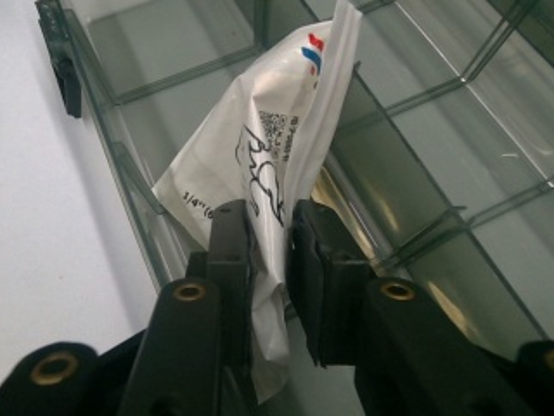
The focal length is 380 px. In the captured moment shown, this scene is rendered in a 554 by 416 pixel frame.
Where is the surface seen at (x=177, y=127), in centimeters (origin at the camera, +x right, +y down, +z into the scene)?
(-3.7, -3.0, 13.7)

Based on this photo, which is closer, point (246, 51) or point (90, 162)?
point (90, 162)

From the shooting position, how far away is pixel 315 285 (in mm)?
76

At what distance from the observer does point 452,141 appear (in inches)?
5.59

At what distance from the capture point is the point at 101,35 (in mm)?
150

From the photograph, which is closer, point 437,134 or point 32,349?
point 32,349

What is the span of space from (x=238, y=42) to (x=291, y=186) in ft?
0.30

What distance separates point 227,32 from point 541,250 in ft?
0.45

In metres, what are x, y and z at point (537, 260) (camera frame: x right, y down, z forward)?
(0.082, 0.017, 0.127)

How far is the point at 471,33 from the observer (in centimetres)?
14.5

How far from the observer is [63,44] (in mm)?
109

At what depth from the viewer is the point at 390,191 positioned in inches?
5.22

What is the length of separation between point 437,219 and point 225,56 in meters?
0.10

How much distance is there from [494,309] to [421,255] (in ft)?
0.08

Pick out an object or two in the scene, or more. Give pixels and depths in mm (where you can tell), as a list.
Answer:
- bag (264, 148)
- box (428, 174): 136 mm

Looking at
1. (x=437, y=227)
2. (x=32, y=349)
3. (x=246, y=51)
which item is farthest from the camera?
(x=246, y=51)

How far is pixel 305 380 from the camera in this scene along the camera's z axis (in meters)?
0.11

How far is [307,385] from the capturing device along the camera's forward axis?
0.354 ft
